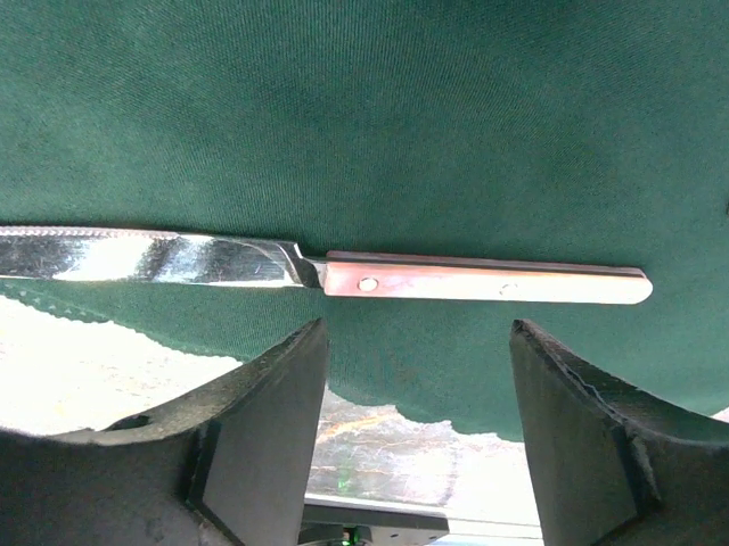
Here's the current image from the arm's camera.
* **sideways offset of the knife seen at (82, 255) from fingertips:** 8.3 centimetres to the left
